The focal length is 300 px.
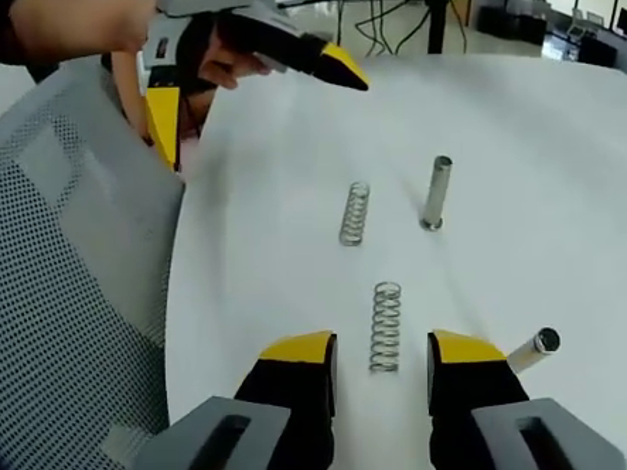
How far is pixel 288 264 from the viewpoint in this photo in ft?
0.660

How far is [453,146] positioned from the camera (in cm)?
26.5

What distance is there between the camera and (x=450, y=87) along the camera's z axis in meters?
0.361

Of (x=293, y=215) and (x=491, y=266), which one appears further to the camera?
(x=293, y=215)

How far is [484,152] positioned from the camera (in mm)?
253

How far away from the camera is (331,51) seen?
0.199 meters

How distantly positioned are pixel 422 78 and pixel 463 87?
6.5 cm

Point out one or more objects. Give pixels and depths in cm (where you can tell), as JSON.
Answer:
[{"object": "grey mesh chair", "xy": [36, 265]}, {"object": "upright metal pin", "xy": [436, 193], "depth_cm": 18.0}]

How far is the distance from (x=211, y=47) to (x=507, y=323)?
11.68 inches

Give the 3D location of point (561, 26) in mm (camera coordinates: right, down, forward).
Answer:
(3847, -3368, 2679)

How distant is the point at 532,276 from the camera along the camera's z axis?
162 millimetres

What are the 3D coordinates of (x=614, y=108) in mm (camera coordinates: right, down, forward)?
(567, -234, 313)

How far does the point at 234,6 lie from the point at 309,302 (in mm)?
225

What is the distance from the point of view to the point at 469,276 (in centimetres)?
17.3

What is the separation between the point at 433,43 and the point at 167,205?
0.628m

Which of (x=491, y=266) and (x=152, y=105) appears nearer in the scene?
(x=152, y=105)

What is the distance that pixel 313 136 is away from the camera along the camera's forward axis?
303 mm

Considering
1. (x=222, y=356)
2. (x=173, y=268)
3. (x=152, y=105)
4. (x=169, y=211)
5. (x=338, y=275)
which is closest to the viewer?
(x=152, y=105)
